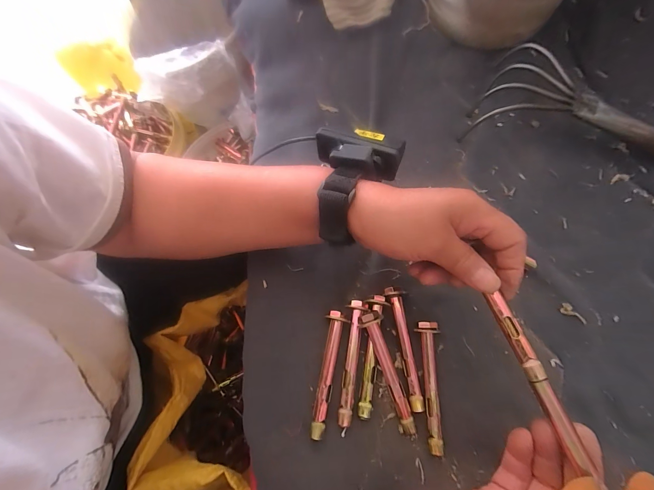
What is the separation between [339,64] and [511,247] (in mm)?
312

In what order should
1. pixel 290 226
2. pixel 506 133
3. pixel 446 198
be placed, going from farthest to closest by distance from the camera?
pixel 506 133 > pixel 290 226 > pixel 446 198

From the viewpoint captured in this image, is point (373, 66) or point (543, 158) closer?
point (543, 158)

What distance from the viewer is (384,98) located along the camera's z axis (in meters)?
0.383

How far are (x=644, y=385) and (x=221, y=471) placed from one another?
15.96 inches

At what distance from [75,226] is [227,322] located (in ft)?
1.184

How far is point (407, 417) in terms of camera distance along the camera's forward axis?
0.821 ft

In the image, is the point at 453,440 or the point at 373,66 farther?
the point at 373,66

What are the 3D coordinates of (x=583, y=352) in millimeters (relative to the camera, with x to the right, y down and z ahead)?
(228, 96, 266)

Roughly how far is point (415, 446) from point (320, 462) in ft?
0.265

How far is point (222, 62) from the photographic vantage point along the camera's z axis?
55.7 centimetres

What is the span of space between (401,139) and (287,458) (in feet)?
1.183

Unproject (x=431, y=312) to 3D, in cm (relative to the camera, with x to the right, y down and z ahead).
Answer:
(9.9, 6.4, 28.2)

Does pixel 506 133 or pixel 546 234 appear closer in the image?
pixel 546 234

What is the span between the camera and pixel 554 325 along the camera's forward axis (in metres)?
0.277

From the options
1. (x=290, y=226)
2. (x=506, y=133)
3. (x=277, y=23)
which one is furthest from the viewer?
(x=277, y=23)

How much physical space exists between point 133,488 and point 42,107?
35.6 centimetres

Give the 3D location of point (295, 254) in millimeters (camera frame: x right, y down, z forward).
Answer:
(-31, 10, 299)

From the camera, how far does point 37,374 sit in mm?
192

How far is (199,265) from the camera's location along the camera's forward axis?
0.460m

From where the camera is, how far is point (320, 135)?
24.4 cm

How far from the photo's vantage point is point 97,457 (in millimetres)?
218

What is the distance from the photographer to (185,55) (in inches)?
22.73
